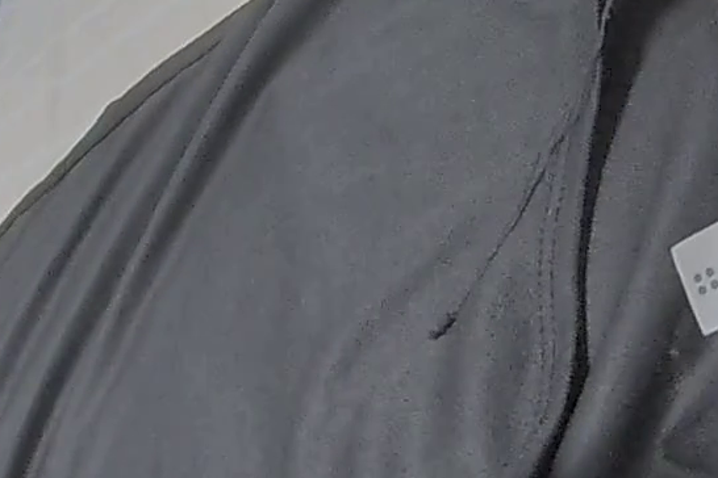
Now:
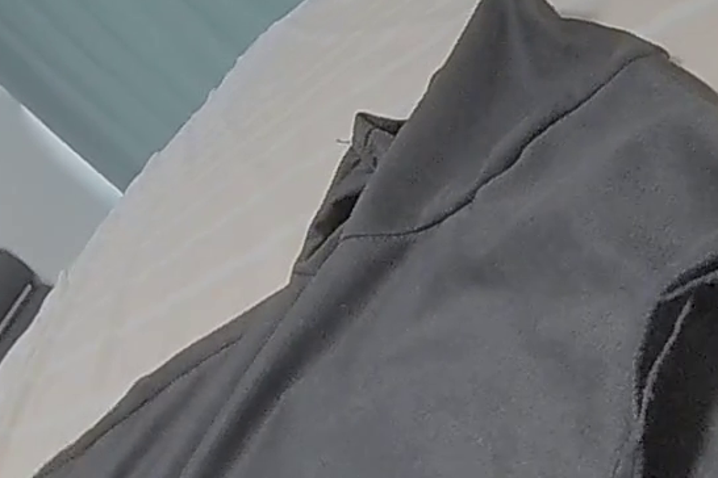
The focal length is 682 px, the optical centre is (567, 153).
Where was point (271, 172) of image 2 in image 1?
out of view
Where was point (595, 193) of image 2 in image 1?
out of view
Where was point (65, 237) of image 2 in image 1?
out of view
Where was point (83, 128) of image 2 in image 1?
out of view
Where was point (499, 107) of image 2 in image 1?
out of view
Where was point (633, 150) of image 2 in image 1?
out of view
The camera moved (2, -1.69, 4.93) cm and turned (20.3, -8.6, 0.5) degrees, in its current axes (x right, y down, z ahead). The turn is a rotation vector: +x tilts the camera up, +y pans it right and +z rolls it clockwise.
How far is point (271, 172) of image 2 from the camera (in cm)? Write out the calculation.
Same point in image 1: out of view, so can't triangulate
Depth ≈ 48.5 cm
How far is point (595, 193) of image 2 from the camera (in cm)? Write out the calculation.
Same point in image 1: out of view, so can't triangulate
Depth ≈ 18.4 cm
